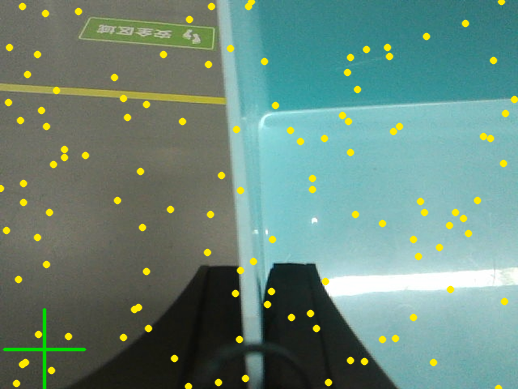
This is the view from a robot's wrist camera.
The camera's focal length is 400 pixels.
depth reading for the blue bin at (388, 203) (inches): 8
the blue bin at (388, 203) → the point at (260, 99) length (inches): 3
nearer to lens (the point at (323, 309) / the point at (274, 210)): point at (323, 309)
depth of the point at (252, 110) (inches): 6
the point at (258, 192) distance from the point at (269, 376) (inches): 5
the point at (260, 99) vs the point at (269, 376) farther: point at (260, 99)
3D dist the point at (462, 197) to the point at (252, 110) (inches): 5
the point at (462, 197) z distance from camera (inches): 9
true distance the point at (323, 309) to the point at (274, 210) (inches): 5
